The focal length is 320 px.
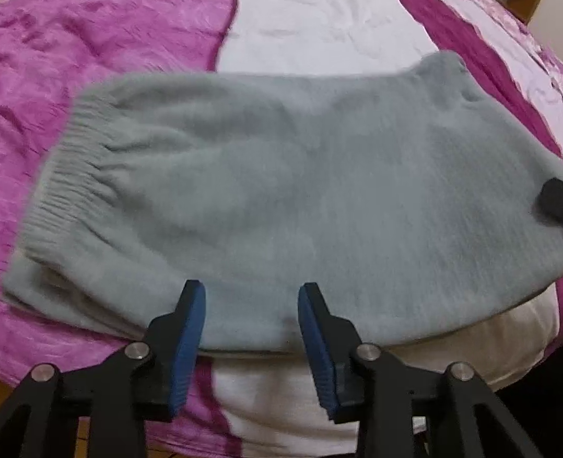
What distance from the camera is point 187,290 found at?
0.366 ft

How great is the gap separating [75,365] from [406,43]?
0.446 meters

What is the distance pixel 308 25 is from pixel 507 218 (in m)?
0.288

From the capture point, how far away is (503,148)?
17.0 cm

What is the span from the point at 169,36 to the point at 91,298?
0.252m

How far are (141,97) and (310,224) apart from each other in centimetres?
12.0

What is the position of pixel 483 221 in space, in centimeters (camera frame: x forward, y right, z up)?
(15.4, 11.4, 0.2)

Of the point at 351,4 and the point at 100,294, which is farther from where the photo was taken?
the point at 351,4

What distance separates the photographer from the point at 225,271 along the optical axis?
141 millimetres

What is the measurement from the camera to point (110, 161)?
14.4cm

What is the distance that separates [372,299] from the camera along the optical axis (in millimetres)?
141

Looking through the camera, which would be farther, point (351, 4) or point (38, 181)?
point (351, 4)

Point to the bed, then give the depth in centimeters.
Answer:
(0, 112), 16.4 centimeters

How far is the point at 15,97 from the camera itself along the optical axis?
170 millimetres

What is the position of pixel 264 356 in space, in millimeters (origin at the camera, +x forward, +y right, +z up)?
(136, -7, -57)

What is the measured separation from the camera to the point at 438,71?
214 mm

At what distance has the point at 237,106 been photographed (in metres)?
0.173
